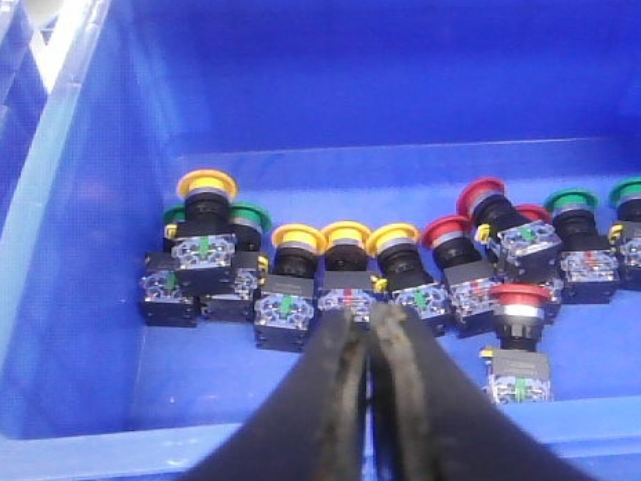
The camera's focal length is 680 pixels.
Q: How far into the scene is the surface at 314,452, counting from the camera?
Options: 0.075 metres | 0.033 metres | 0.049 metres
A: 0.075 metres
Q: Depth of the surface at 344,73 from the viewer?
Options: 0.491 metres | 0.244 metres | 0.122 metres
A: 0.491 metres
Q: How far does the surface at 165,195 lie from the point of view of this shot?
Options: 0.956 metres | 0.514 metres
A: 0.514 metres
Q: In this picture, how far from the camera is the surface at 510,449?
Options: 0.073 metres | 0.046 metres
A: 0.073 metres
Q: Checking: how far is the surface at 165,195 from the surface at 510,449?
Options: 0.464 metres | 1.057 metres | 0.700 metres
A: 0.464 metres
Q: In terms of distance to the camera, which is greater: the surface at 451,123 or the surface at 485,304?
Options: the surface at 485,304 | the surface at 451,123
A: the surface at 451,123
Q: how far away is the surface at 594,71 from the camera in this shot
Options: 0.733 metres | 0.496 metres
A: 0.496 metres
